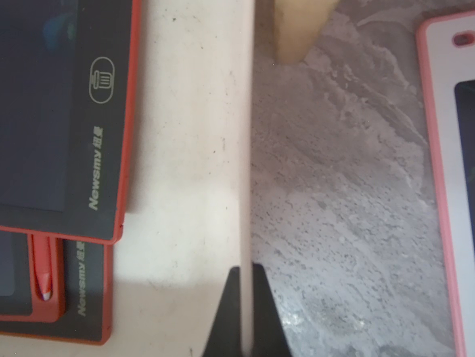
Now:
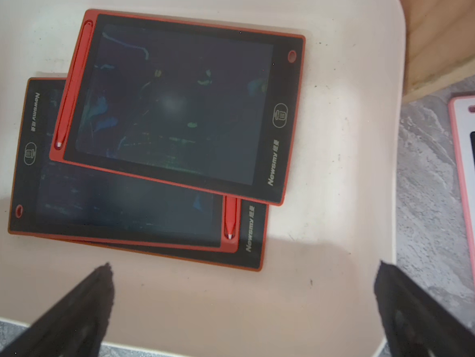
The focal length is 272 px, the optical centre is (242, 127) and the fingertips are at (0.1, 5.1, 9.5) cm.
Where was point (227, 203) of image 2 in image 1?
[34, 242]
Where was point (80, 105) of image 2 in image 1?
out of view
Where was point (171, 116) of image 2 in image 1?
out of view
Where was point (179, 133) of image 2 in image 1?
out of view
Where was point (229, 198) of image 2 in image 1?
[36, 235]
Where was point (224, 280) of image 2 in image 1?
[60, 353]
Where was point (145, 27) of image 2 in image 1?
out of view
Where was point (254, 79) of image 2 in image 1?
[53, 16]
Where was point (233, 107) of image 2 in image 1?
[22, 73]
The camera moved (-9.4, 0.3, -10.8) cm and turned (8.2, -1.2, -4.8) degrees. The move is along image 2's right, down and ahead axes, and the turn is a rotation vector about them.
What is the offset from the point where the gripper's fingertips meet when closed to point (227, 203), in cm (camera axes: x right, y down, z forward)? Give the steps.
Same point in image 1: (34, 242)
Lens distortion: small
Corrected for the turn = (34, 242) rotated by (-8.2, 1.2, 4.8) degrees = (18, 269)
Shift in x = 18 - 227 = -209 px
Pixels from centre = 18 - 242 = -224 px
Depth = (focal length * move right - pixels from centre * move ahead) / shift = (272 * (-9.4) - (-224) * (-10.8)) / (-209) = (-2556.8 - 2419.2) / (-209) = -4976 / (-209) = 23.8 cm
Right of the camera: about -1.4 cm
Down from the camera: about 6.2 cm
Offset = (right, down, depth) - fingertips = (-1.4, 6.2, 23.8) - (0.1, 5.1, 9.5) = (-1.5, 1.1, 14.3) cm
Between the fingers? no
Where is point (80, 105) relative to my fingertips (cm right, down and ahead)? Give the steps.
Same point in image 1: out of view, so can't triangulate
Estimated depth: about 26.2 cm
Right of the camera: about -15.7 cm
Down from the camera: about -2.0 cm
Offset = (right, down, depth) - fingertips = (-15.7, -2.0, 26.2) - (0.1, 5.1, 9.5) = (-15.8, -7.1, 16.7) cm
Between the fingers? no
